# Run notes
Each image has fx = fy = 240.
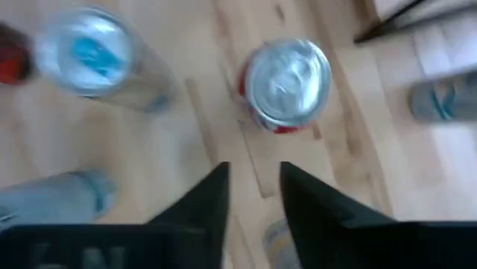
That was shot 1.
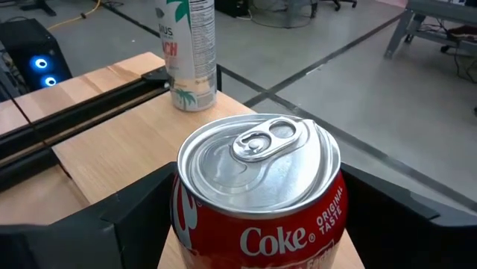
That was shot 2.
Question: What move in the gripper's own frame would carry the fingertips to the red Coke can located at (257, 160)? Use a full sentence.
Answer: From the current fingertip position, the red Coke can located at (257, 160) is reached by moving 0.1 inches left, 0.7 inches up and 0.9 inches back.

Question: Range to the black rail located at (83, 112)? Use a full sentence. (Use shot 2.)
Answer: The distance from the camera to the black rail located at (83, 112) comes out to 13.2 inches.

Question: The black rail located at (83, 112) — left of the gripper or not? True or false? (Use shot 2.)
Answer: True

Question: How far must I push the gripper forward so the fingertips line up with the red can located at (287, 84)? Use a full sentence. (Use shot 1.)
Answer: The remaining forward travel before the fingers are even with the red can located at (287, 84) is 2.4 inches.

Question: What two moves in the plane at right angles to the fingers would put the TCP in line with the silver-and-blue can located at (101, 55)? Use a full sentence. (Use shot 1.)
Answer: The in-plane displacement between the gripper axis and the silver-and-blue can located at (101, 55) amounts to 3.5 inches left and 1.9 inches up.

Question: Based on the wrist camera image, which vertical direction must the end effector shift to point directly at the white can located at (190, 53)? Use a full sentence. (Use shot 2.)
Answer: In image space, the end effector points at the white can located at (190, 53) after moving up.

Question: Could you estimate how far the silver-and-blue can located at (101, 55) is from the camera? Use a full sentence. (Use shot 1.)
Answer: From where the picture was taken, the silver-and-blue can located at (101, 55) is about 5.5 inches away.

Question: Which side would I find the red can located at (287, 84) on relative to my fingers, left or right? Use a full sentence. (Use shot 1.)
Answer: To grasp the red can located at (287, 84), the jaws have to slide right.

